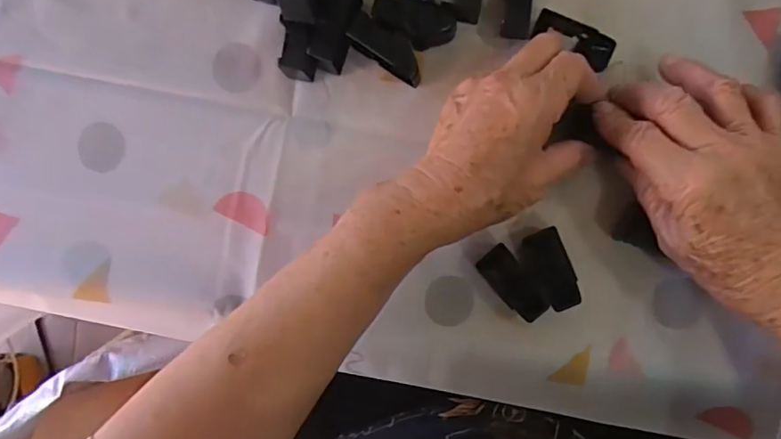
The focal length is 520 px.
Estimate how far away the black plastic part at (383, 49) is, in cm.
31.9
